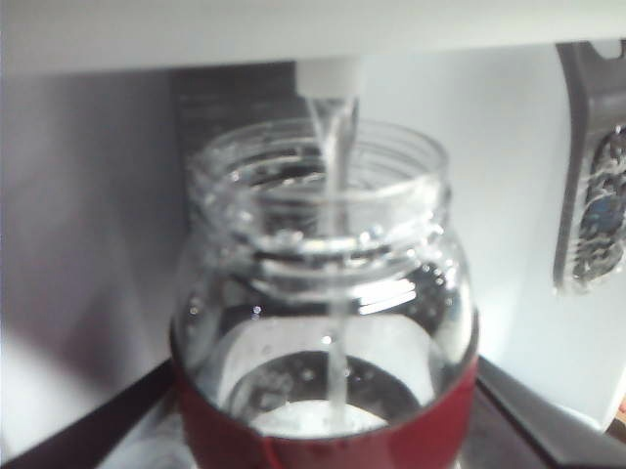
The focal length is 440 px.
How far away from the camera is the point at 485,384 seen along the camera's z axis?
56 millimetres
